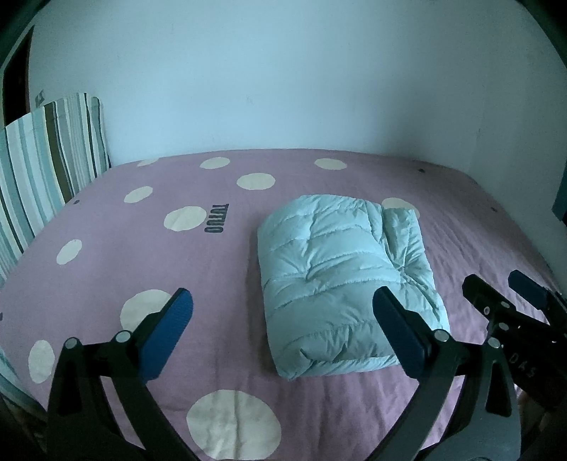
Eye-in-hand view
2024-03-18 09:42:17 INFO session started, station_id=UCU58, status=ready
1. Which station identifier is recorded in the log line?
UCU58
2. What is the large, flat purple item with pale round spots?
A dotted bedsheet
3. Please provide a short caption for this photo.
Robot gripper above fabric on a bed
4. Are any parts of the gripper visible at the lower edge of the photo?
Yes, they are.
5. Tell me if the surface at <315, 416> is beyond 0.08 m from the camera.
Yep.
